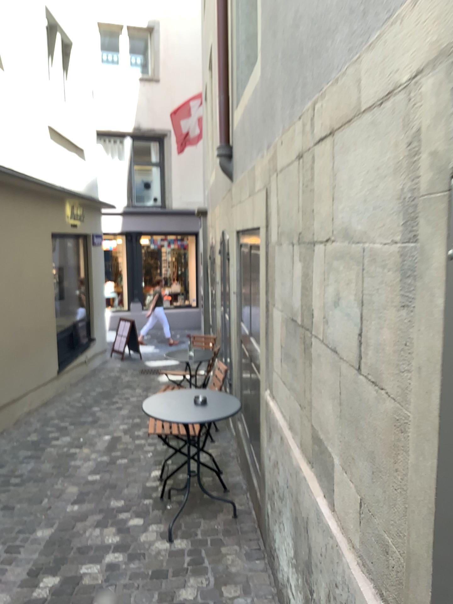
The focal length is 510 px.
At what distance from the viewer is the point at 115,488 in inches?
144

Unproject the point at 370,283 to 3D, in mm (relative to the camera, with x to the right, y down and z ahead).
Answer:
(316, -38, 1115)

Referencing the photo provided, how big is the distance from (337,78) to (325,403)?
0.91 m

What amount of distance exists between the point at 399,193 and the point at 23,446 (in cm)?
460

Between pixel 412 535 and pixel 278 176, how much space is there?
160 cm

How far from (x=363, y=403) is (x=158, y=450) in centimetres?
359

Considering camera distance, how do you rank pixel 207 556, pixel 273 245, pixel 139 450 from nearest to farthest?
pixel 273 245, pixel 207 556, pixel 139 450

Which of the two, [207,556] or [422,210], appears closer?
[422,210]

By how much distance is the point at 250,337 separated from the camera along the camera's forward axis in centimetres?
372

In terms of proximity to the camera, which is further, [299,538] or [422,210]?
[299,538]

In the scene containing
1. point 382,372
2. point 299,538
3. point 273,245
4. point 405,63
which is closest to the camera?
point 405,63

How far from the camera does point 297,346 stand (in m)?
1.89

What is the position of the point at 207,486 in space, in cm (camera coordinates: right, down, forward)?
(-14, 131, 357)

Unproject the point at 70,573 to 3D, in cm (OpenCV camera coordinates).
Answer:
(-80, 140, 259)

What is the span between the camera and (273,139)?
2.27 metres

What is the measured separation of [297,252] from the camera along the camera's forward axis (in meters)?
1.84

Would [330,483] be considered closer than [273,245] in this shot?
Yes

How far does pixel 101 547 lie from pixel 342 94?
2.65m

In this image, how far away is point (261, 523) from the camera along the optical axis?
268cm

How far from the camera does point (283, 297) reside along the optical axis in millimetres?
2146

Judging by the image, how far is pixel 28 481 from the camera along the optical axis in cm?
383

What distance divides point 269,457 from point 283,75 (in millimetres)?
1750

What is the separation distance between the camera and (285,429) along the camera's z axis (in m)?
2.11
